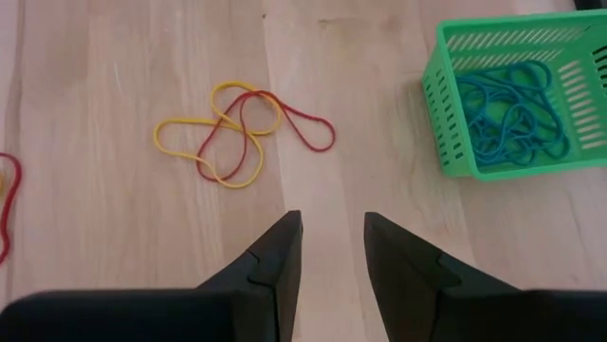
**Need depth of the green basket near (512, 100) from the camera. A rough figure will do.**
26 cm

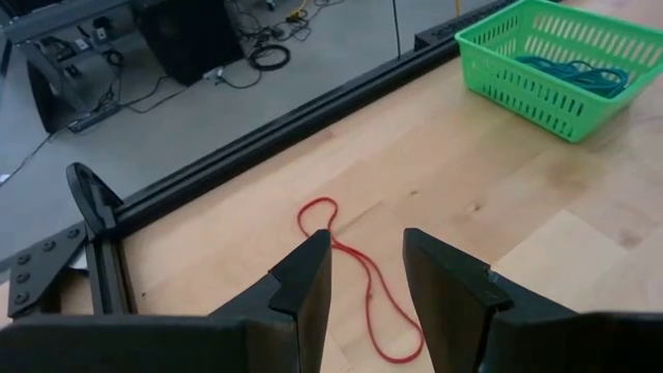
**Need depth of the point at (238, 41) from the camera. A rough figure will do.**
213 cm

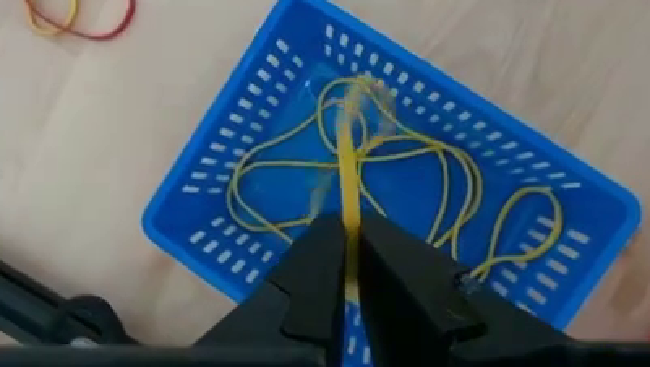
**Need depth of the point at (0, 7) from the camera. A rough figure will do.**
26 cm

